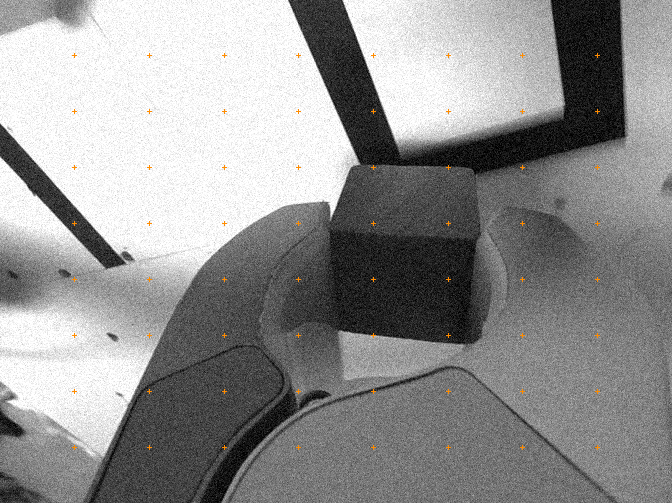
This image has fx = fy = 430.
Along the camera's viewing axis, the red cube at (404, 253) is 11 centimeters out.
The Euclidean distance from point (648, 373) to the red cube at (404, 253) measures 6 centimeters.
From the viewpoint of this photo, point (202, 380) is 7 centimeters away.
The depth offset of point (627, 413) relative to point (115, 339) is -28 centimeters.
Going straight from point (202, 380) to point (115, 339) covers 31 centimeters.
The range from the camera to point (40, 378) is 42 centimeters.
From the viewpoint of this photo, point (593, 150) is 16 centimeters away.
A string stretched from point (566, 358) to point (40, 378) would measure 50 centimeters.
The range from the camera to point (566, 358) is 6 centimeters.
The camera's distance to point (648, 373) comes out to 6 centimeters.
